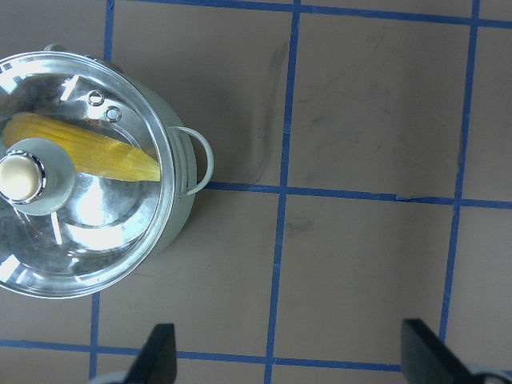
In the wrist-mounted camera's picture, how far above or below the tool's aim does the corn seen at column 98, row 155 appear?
Up by 7.5 centimetres
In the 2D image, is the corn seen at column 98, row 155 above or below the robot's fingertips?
Above
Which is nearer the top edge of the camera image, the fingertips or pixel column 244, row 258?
Pixel column 244, row 258
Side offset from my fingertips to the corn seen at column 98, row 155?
Left by 18.5 centimetres
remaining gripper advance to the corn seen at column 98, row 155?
Approximately 24.9 centimetres
